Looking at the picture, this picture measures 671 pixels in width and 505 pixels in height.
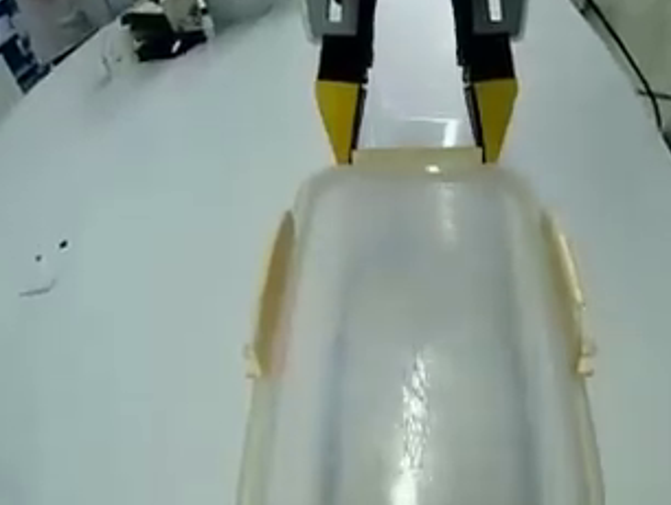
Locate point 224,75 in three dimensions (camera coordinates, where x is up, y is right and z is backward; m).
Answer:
(0.243, -0.155, -0.587)

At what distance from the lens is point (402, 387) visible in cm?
15.9

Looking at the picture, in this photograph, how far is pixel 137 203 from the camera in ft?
1.408

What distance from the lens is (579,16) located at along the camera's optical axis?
0.593 meters

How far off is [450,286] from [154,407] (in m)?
0.209

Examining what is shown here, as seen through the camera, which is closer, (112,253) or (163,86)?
(112,253)

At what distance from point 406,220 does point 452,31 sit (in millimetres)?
476

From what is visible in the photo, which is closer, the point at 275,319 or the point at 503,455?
the point at 503,455

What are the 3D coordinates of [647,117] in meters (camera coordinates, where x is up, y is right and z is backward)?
(0.161, 0.309, -0.391)

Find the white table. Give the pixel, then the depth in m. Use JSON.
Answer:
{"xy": [58, 387], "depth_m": 0.307}

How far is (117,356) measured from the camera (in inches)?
12.23

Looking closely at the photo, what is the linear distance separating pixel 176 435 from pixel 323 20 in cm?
24.0

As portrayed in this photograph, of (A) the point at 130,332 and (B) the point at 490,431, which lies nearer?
(B) the point at 490,431

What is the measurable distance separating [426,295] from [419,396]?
4.1 centimetres

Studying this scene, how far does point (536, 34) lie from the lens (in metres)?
0.543

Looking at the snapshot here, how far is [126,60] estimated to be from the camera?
716 mm

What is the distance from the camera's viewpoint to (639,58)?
7.023ft

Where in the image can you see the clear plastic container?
(419,376)

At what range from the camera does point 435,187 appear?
215 mm
